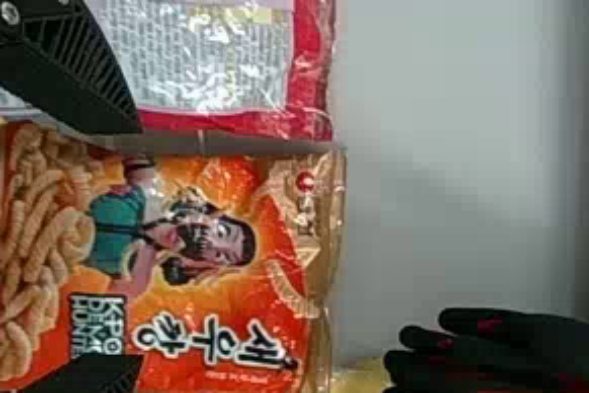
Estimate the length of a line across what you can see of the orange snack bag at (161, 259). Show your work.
Real span: about 14.6 cm
Opposite edges: (151, 389), (170, 157)
Apparent span = sqrt((170 - 151)^2 + (389 - 157)^2) = 233 px
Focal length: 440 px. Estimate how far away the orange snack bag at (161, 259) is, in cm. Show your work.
Depth = focal length * real span / apparent span = 440 * 14.6 / 233 = 27.6 cm
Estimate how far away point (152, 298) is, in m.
0.261
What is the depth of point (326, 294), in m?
0.287
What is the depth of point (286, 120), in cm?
27.2
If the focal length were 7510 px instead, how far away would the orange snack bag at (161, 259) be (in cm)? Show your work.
Depth = focal length * real span / apparent span = 7510 * 14.6 / 233 = 470.6 cm
